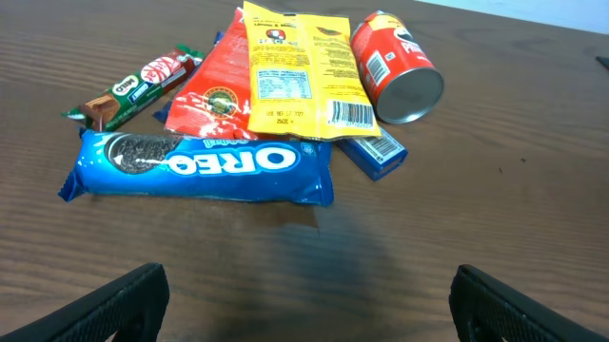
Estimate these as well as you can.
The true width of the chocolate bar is 3.0 cm.
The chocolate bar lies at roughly 27.2 cm from the camera.
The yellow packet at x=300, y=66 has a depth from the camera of 26.3 cm.
